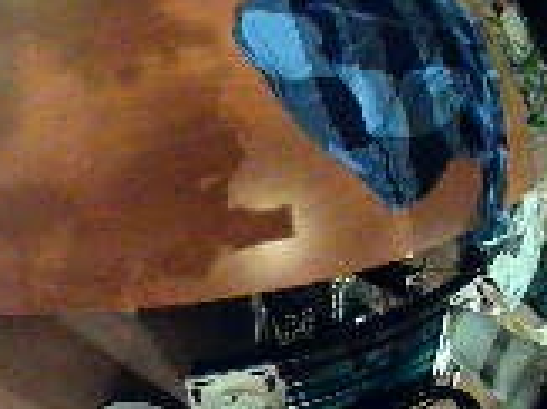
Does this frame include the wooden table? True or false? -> true
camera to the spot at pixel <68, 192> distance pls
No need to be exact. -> roughly 21 centimeters
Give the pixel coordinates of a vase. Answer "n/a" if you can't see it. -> n/a
